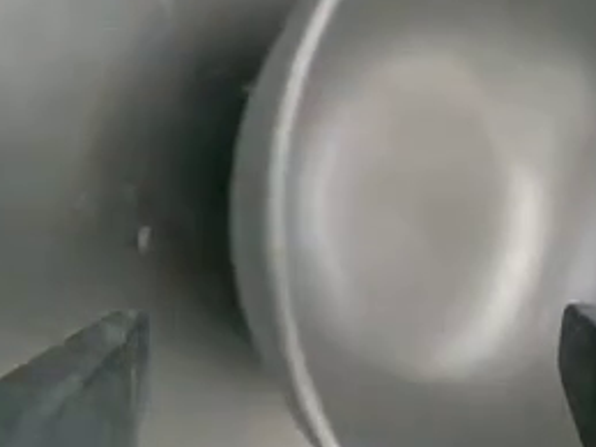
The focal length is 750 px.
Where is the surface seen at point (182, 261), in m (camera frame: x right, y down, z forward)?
(-0.031, 0.010, 0.200)

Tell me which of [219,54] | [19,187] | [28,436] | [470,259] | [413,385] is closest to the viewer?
[28,436]

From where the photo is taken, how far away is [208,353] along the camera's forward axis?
20.7 centimetres

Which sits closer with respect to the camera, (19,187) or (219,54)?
(19,187)

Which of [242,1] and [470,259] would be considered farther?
[470,259]

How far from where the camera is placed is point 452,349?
0.25m

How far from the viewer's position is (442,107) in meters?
0.24

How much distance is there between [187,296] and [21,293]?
0.04m

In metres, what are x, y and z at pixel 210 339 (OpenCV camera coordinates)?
(-0.024, 0.032, 0.207)

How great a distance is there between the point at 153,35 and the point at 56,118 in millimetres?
33

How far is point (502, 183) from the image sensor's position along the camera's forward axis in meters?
0.25

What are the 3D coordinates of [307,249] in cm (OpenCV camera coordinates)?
(0.2, 0.8, 21.7)

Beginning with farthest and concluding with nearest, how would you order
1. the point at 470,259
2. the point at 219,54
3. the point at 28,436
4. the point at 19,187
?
1. the point at 470,259
2. the point at 219,54
3. the point at 19,187
4. the point at 28,436

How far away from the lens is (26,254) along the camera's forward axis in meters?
0.18

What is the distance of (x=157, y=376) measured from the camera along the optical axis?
201 millimetres

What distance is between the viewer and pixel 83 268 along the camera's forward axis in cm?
18.8

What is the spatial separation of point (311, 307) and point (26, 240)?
8.2cm

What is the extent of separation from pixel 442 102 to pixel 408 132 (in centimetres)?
1.6

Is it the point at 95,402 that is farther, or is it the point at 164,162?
the point at 164,162

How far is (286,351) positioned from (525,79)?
0.474ft

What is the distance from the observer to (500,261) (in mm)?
255

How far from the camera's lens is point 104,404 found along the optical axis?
0.09 metres
